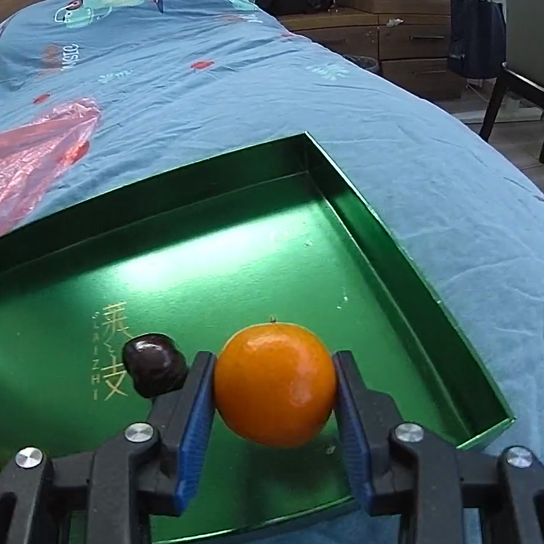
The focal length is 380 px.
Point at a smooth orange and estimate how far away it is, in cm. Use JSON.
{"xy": [275, 373], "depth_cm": 9.8}
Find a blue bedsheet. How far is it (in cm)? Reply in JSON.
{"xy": [190, 74], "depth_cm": 53.7}
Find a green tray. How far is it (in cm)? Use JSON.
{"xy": [217, 246], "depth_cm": 23.0}
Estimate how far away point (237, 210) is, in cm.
25.2
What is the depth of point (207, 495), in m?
0.13
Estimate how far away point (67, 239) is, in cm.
25.2
